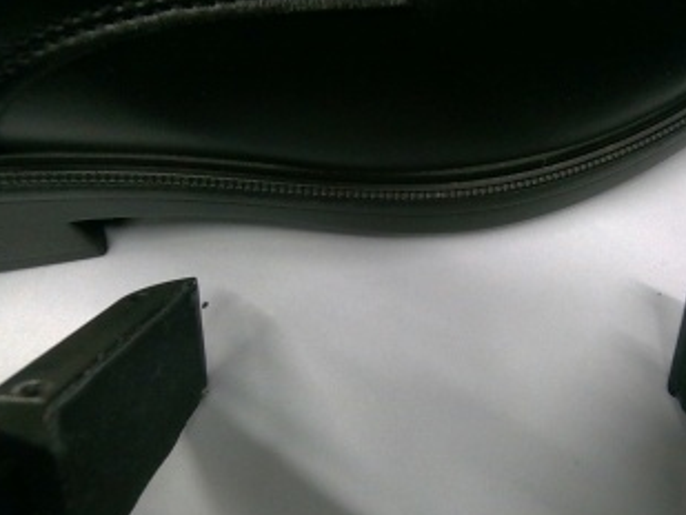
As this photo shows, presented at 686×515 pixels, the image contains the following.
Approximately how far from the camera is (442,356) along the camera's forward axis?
4.83 inches

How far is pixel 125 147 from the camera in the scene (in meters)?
0.100

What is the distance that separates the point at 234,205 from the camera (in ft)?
0.372

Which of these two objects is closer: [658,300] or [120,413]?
[120,413]

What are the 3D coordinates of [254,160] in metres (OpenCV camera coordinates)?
(-0.019, -0.021, 0.106)

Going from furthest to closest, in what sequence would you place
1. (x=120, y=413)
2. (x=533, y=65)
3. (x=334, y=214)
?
(x=334, y=214)
(x=533, y=65)
(x=120, y=413)

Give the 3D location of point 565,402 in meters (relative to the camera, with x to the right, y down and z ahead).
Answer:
(0.056, 0.036, 0.116)

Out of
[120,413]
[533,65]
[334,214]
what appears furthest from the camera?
[334,214]

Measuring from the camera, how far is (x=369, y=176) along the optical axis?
111mm

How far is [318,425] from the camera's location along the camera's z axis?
120 mm

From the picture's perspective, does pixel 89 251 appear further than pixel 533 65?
Yes

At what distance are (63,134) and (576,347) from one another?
0.125 metres

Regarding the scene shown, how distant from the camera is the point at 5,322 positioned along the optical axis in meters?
0.116

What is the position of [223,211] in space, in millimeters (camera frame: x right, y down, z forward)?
(-28, -11, 116)

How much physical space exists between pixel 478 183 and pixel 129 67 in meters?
0.072

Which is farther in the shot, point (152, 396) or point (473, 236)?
point (473, 236)

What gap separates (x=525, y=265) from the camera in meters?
0.129

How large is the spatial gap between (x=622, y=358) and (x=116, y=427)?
10.9 cm

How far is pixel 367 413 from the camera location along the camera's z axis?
0.120 m

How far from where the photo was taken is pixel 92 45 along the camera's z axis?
79 mm

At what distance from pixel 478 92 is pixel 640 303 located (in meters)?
0.071

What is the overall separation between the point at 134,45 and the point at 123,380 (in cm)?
5.2
